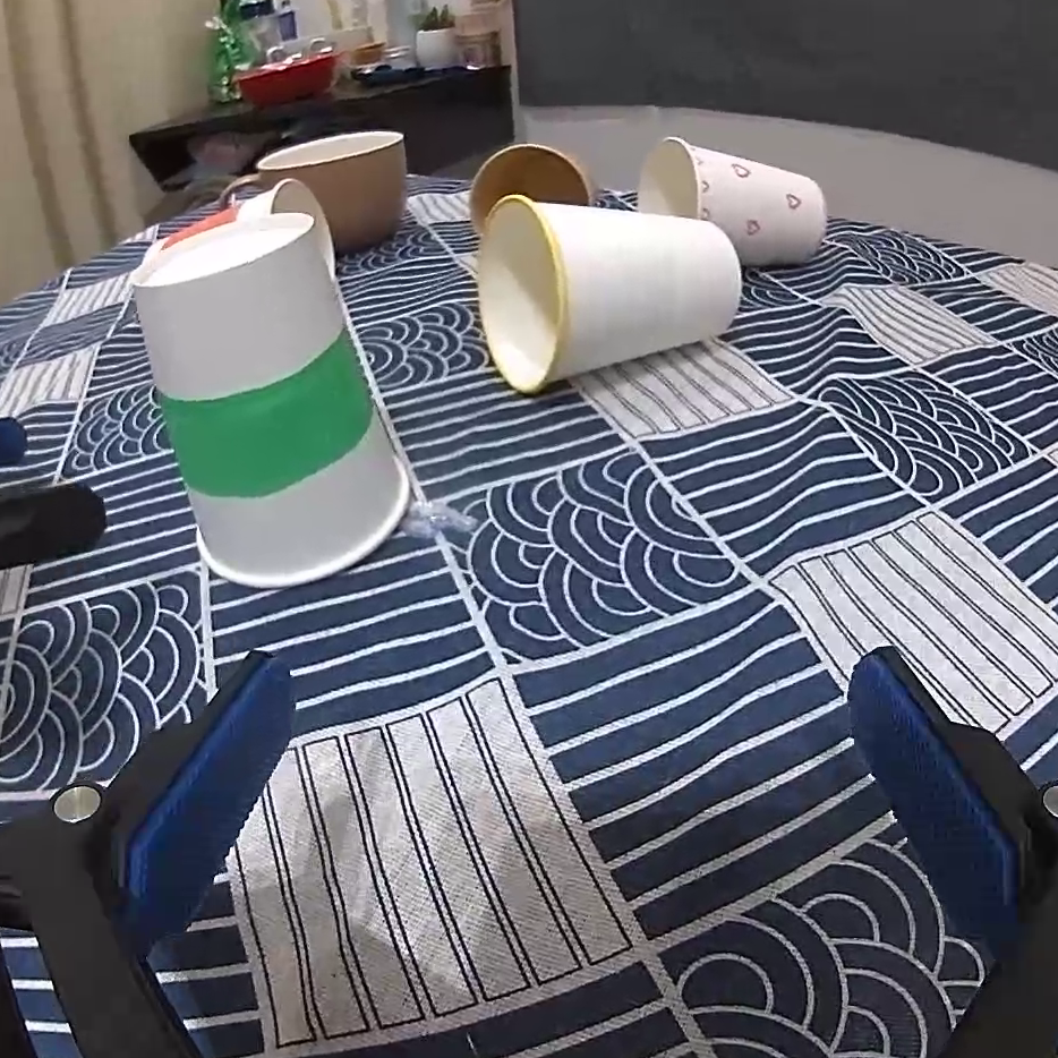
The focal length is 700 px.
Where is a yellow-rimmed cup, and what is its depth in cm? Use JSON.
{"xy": [579, 289], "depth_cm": 23.1}
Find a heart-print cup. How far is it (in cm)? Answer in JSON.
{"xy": [775, 212], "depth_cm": 34.0}
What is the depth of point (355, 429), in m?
0.189
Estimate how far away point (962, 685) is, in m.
0.152
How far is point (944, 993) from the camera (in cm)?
9.0
